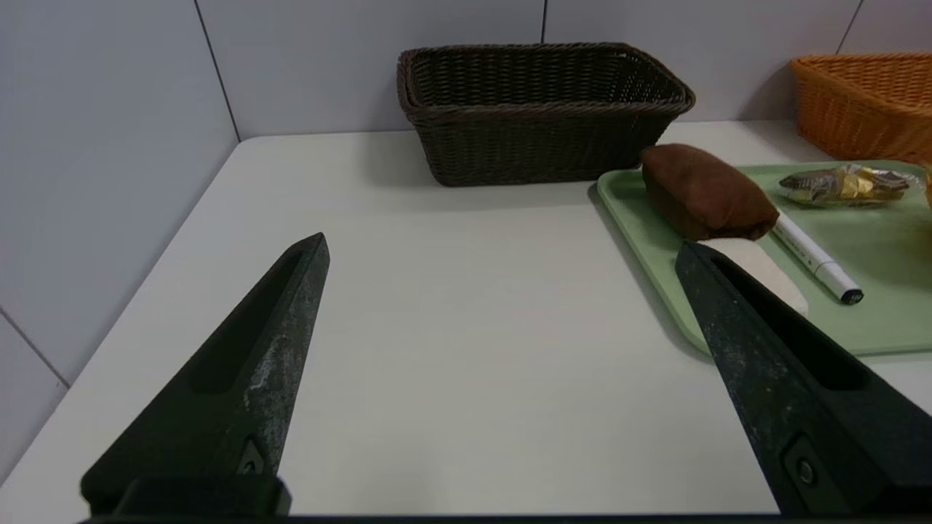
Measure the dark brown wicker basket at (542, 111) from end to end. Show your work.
True size ~ 26.7 cm
Opposite edges: (407, 117), (687, 110)
Apparent size = sqrt((687 - 407)**2 + (117 - 110)**2) = 280 px
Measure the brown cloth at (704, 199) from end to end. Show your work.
True size ~ 12.7 cm
Opposite edges: (642, 161), (761, 235)
Apparent size = sqrt((761 - 642)**2 + (235 - 161)**2) = 140 px
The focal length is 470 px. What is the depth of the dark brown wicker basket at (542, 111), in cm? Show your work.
Distance = focal length * true size / apparent size = 470 * 26.7 / 280 = 44.8 cm
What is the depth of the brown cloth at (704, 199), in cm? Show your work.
Distance = focal length * true size / apparent size = 470 * 12.7 / 140 = 42.6 cm
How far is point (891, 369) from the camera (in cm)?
32.1
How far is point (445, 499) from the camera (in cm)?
25.5
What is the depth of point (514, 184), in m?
0.523
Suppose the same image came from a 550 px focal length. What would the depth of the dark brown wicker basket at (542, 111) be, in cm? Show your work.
Distance = focal length * true size / apparent size = 550 * 26.7 / 280 = 52.4 cm
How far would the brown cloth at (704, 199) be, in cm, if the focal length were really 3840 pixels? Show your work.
Distance = focal length * true size / apparent size = 3840 * 12.7 / 140 = 348.3 cm
